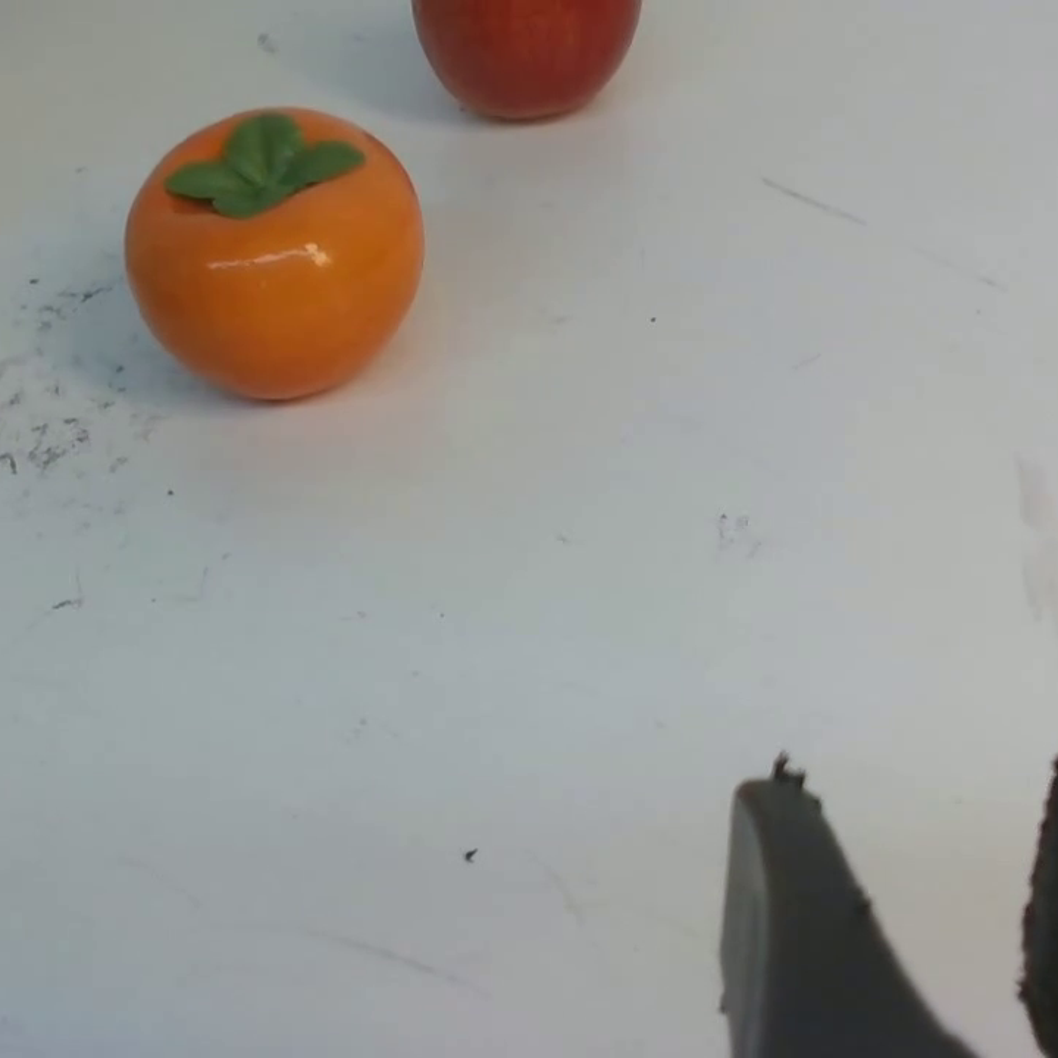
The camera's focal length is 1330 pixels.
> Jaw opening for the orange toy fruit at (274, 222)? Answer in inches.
~3.3 inches.
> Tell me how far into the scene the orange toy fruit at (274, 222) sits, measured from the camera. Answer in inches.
~13.5 inches.
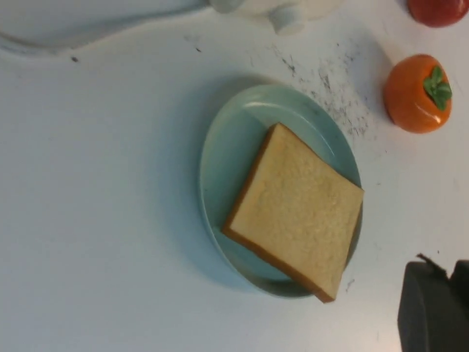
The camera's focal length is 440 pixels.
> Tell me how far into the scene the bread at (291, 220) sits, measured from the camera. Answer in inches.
~14.4 inches.
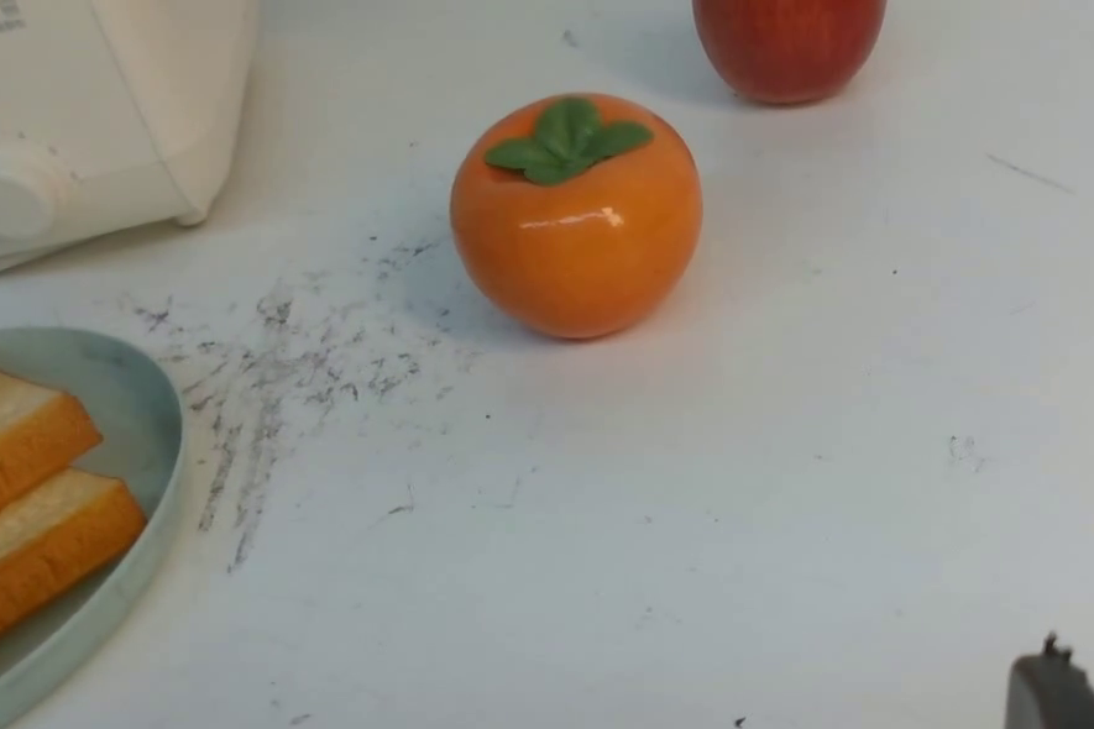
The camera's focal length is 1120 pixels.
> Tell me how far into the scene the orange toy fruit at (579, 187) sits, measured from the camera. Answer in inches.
~13.5 inches.
